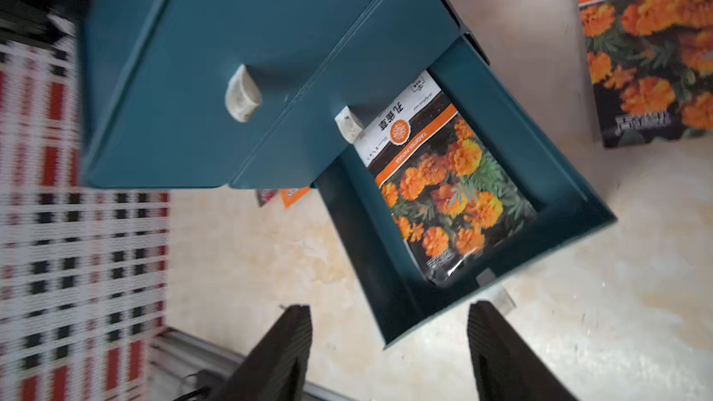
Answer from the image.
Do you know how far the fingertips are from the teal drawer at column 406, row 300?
0.207 m

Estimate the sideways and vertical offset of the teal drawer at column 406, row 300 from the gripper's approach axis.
right 0.021 m and down 0.154 m

